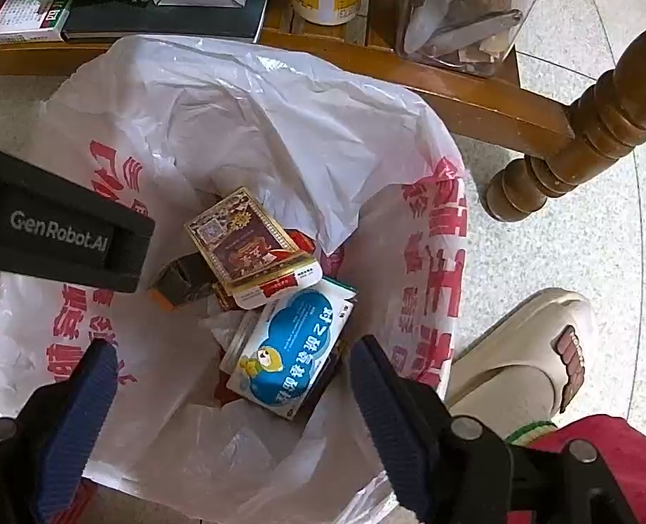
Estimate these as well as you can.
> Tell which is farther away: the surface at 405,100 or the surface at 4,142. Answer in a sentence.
The surface at 4,142 is deeper.
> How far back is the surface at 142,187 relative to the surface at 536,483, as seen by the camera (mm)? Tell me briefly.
Approximately 209 millimetres.
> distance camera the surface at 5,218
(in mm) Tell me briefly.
Approximately 58 millimetres.
